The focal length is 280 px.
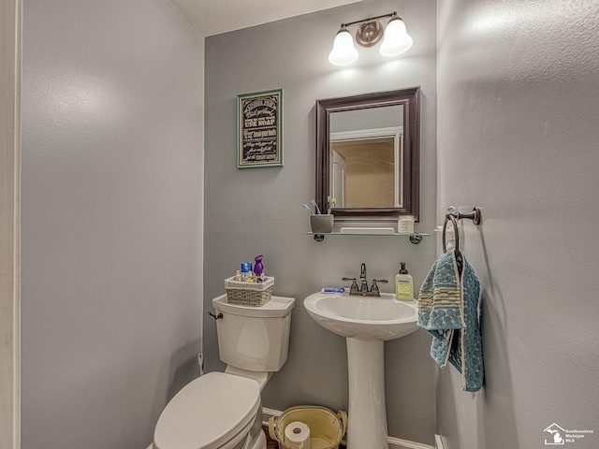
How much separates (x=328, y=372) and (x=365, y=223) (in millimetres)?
892

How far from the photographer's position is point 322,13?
1640 millimetres

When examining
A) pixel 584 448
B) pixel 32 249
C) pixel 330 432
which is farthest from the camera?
pixel 330 432

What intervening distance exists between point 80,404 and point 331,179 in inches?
60.0

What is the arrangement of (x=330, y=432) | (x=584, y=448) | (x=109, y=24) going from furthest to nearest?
1. (x=330, y=432)
2. (x=109, y=24)
3. (x=584, y=448)

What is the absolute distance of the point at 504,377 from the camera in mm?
603

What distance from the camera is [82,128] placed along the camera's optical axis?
1125 mm

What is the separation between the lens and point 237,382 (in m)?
1.35

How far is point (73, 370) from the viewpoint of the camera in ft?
3.55

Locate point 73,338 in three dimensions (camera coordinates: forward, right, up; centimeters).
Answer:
(109, -88, -44)

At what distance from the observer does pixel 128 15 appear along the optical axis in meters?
1.33

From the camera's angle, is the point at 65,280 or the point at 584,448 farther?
the point at 65,280

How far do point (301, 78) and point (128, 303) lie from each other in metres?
1.54

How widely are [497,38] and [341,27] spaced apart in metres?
1.15

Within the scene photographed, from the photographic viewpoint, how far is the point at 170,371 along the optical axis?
158 centimetres

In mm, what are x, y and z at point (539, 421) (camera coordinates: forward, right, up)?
(470, 403, -331)

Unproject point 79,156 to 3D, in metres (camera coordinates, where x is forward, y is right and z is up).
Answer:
(1.11, -0.87, 0.27)

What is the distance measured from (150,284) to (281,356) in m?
0.80

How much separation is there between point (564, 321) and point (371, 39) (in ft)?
5.20

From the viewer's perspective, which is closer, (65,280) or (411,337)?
(65,280)

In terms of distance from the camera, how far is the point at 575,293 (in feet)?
1.23

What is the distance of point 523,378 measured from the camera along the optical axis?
0.52m

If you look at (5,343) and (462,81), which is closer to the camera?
(5,343)
